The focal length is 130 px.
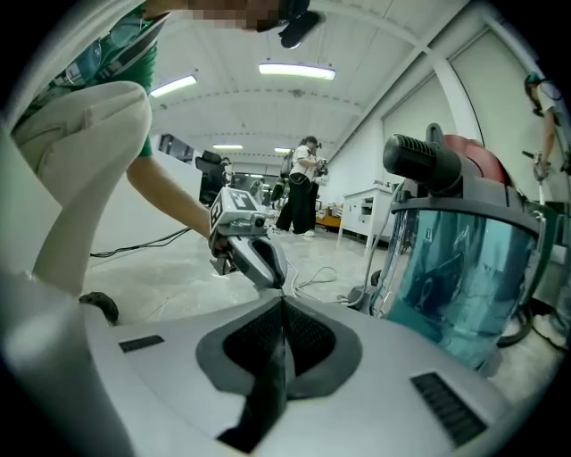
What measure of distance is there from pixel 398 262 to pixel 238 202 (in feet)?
1.022

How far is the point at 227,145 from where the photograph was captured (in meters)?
4.371

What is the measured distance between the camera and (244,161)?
526.7cm

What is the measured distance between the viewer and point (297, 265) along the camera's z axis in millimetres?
738

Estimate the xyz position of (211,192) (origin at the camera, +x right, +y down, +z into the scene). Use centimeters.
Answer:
(-92.3, -48.0, 154.8)

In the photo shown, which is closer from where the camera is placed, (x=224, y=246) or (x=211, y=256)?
(x=224, y=246)

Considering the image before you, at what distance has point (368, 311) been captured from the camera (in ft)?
0.828

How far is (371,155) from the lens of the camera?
2214mm

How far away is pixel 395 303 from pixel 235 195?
0.351 meters

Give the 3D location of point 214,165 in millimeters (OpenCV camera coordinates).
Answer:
(-1155, -1077, 1969)

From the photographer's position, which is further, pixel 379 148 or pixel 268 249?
pixel 379 148

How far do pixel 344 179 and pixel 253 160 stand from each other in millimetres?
3777

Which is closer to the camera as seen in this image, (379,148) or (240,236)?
(240,236)

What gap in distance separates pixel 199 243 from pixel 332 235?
220.6 cm

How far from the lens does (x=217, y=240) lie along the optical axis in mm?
217

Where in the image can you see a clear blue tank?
[459,253]

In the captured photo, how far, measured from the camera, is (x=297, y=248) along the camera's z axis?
1110 mm

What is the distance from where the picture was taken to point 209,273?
1.656 ft
